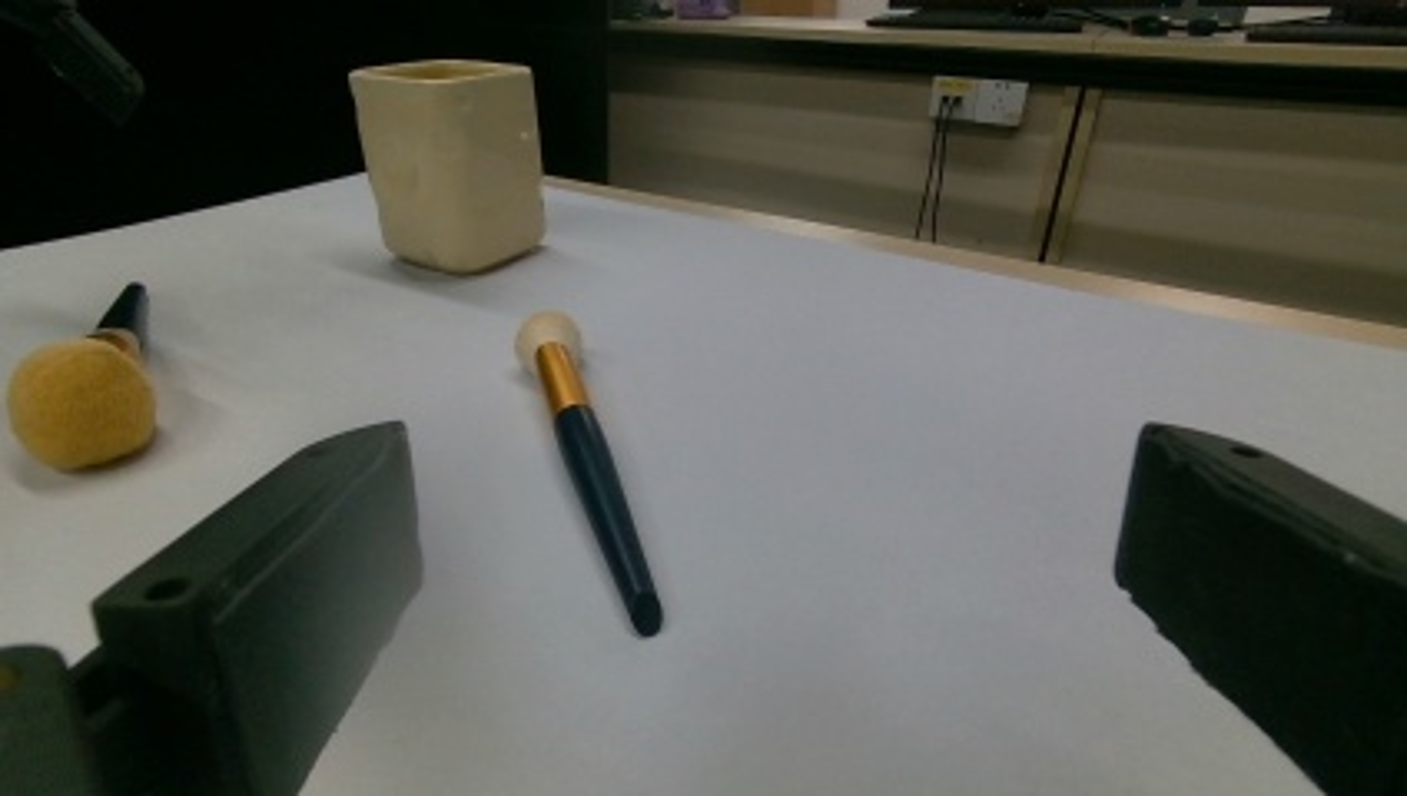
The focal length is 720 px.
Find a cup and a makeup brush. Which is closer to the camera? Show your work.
Cup: pixel (446, 111), depth ≈ 37.5 cm
Makeup brush: pixel (81, 402), depth ≈ 24.5 cm
Depths: 24.5 < 37.5
Answer: makeup brush
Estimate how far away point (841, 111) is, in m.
1.50
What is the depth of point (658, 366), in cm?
32.8
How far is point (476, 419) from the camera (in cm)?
28.8
